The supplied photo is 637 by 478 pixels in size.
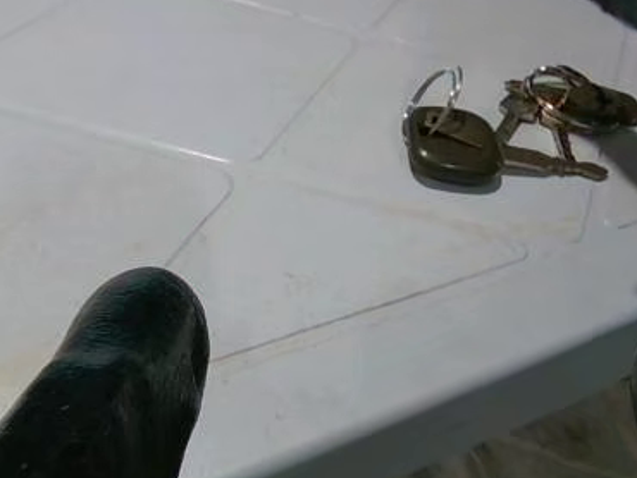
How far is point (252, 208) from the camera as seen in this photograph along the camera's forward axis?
0.219 m

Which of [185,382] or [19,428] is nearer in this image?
[19,428]

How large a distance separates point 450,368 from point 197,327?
3.82 inches

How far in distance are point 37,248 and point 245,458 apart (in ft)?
0.284

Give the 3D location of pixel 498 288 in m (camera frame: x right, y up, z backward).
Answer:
(0.054, -0.015, -0.204)

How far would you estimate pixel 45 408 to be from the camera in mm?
67

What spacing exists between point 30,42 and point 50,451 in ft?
0.807

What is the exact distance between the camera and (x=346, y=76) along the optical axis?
284mm

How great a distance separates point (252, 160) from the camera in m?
0.237

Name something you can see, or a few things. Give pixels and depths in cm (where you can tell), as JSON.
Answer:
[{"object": "wire ring", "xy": [432, 88]}, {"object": "keys", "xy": [508, 134], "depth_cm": 26.1}]

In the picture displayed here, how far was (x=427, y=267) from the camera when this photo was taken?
0.208 m

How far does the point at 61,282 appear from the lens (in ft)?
0.622

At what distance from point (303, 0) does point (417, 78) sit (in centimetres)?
7.5

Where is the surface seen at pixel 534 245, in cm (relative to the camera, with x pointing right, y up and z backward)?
(6.9, -0.2, -21.9)

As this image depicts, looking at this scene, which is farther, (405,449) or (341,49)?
(341,49)

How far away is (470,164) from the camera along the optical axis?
0.236 meters

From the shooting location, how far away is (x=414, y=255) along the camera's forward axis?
0.692ft

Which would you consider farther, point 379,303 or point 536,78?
point 536,78
